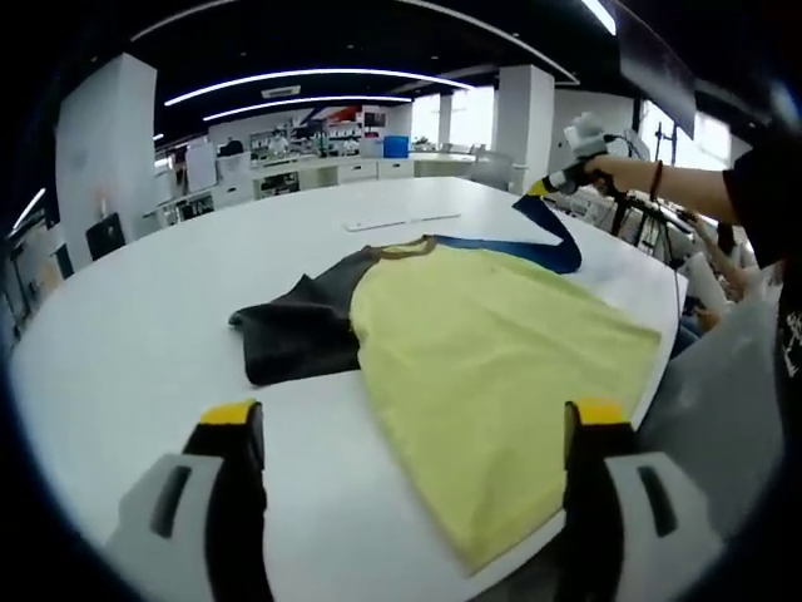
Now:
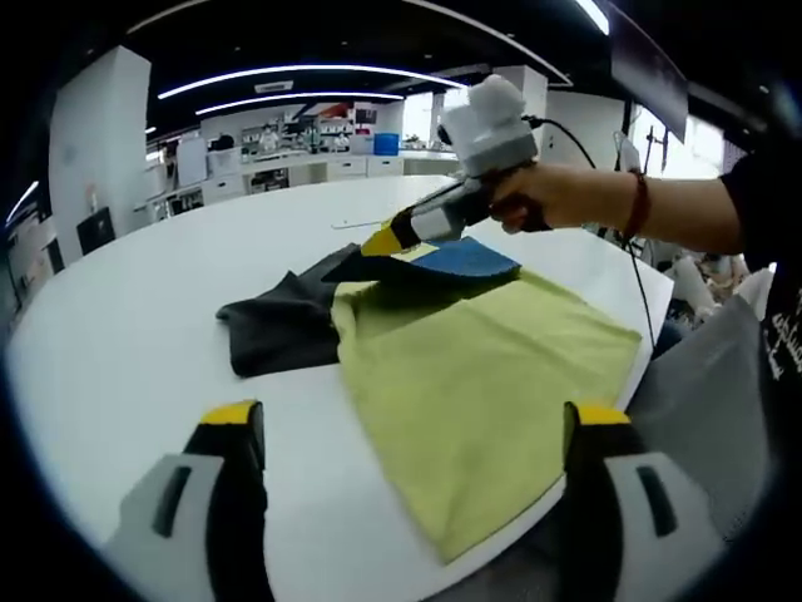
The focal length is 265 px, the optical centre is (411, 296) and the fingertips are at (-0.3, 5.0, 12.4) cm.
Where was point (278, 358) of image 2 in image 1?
[296, 365]
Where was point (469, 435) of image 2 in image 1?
[493, 438]
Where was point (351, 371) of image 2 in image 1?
[372, 377]
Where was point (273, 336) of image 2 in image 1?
[290, 343]
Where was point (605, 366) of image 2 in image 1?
[626, 366]
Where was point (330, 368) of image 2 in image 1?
[350, 374]
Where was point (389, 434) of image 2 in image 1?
[410, 440]
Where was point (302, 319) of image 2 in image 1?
[320, 324]
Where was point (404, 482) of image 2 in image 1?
[425, 487]
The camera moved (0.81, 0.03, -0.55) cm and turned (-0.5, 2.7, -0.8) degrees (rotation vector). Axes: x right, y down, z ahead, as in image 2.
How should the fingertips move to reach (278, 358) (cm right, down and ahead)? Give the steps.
In image 1: (296, 365)
Lens distortion: too large to triangulate
Depth by eye ≈ 24.0 cm
Right of the camera ≈ -13.5 cm
Down from the camera ≈ 6.3 cm
From the fingertips = (right, down, depth) - fingertips = (-13.5, 6.3, 24.0) - (-0.3, 5.0, 12.4) = (-13.2, 1.3, 11.6) cm
Would the fingertips close on that exact spot? no
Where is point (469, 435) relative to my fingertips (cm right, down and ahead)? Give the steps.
In image 1: (493, 438)
Lens distortion: too large to triangulate
Depth by eye ≈ 18.5 cm
Right of the camera ≈ 4.6 cm
Down from the camera ≈ 11.0 cm
From the fingertips = (right, down, depth) - fingertips = (4.6, 11.0, 18.5) - (-0.3, 5.0, 12.4) = (4.9, 6.0, 6.1) cm
Would the fingertips close on that exact spot? no
